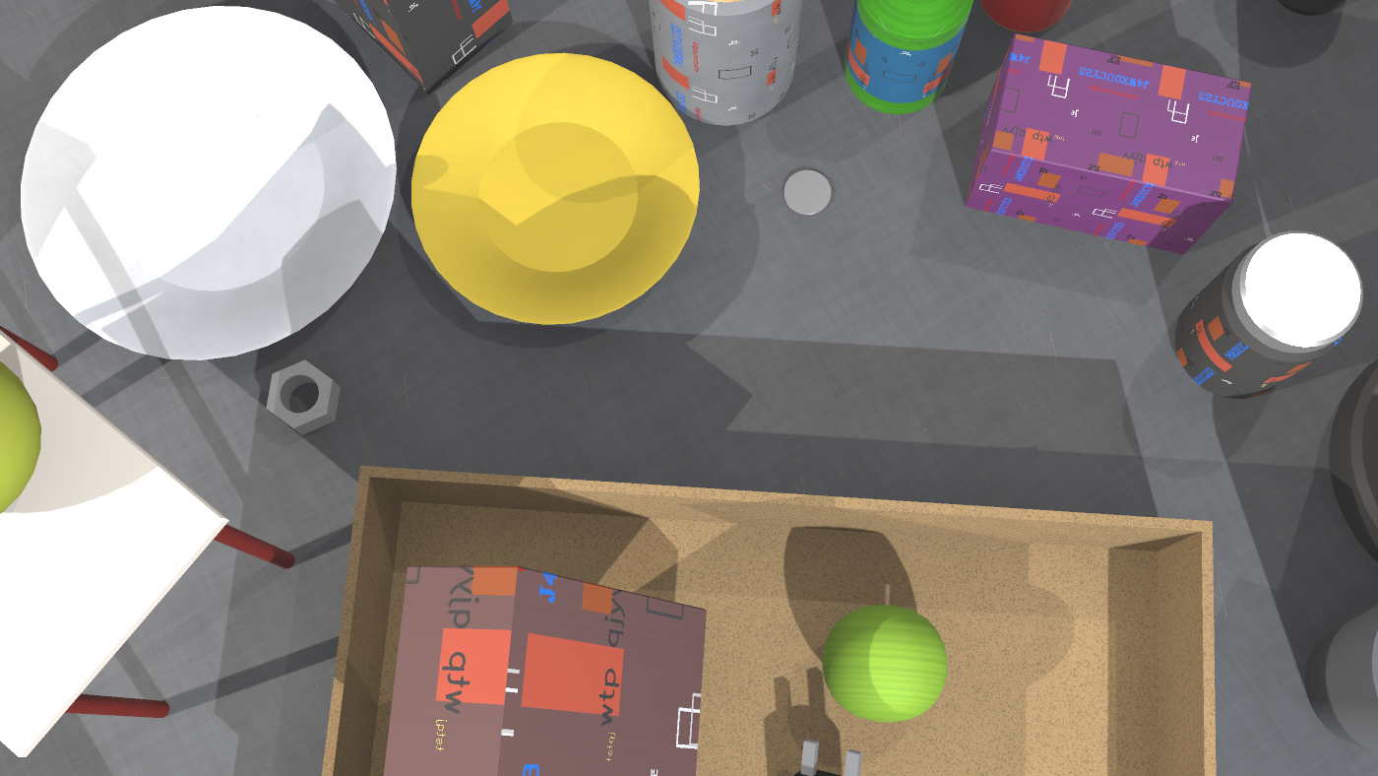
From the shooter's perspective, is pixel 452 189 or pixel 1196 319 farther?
pixel 452 189

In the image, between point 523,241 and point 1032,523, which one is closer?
point 1032,523

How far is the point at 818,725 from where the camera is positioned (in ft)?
2.414

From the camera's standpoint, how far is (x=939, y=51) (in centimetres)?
74.9

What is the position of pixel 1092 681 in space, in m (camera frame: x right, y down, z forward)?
(0.202, 0.147, 0.738)

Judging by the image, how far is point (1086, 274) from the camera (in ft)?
2.597

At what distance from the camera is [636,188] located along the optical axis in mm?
805

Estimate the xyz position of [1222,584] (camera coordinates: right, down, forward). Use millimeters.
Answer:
(272, 100, 751)

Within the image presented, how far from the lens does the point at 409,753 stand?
23.60 inches

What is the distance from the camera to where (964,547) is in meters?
0.755

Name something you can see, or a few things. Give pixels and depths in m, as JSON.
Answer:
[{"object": "plate", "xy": [208, 182], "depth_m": 0.812}]

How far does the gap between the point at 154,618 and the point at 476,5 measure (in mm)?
363

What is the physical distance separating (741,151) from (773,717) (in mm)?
305

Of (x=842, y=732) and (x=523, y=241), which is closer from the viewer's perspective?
(x=842, y=732)

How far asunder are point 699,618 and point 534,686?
135mm

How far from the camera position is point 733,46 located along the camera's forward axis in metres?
0.720

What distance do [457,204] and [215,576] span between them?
234 mm

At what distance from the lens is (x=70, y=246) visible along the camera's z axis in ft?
2.602
